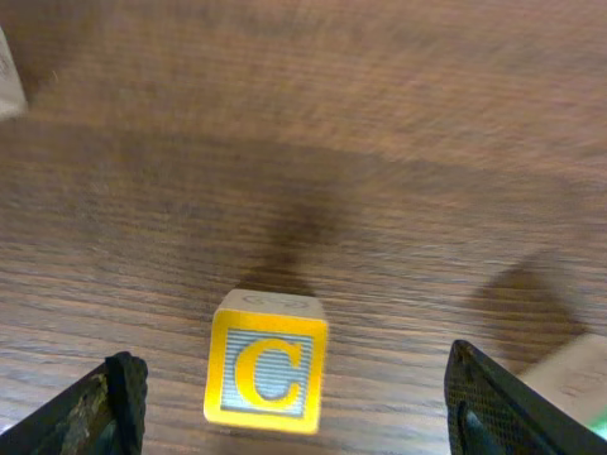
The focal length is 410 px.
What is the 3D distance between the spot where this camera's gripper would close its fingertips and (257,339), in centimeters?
1.2

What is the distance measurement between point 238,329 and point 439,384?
0.08m

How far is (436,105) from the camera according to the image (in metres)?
0.14

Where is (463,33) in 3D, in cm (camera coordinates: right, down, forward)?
(5.3, -6.5, 13.9)

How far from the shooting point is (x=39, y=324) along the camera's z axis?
13.6 cm

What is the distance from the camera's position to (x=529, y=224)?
14.1cm

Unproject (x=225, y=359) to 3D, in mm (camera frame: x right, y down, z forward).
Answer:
(-20, 34, 105)

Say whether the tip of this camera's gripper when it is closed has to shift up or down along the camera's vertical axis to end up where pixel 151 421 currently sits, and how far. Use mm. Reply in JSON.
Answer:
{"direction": "down", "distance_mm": 33}

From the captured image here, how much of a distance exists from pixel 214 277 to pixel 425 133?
86 mm

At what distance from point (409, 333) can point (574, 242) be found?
63 millimetres

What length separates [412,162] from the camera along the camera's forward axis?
13.9cm

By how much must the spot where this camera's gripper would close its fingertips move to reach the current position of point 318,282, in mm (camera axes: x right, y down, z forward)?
(11, -15, 44)

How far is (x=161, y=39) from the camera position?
136mm

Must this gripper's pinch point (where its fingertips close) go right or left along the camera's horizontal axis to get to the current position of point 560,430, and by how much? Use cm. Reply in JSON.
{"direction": "right", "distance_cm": 4.3}

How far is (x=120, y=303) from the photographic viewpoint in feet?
0.45

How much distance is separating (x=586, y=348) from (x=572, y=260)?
2.8 centimetres

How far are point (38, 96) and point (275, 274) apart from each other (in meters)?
0.10

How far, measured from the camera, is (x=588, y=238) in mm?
141

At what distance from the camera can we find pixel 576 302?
141mm

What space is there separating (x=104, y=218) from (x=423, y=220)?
0.11 meters

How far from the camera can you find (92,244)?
13.6 cm

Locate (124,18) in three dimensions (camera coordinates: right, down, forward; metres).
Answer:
(-0.061, -0.071, 0.135)
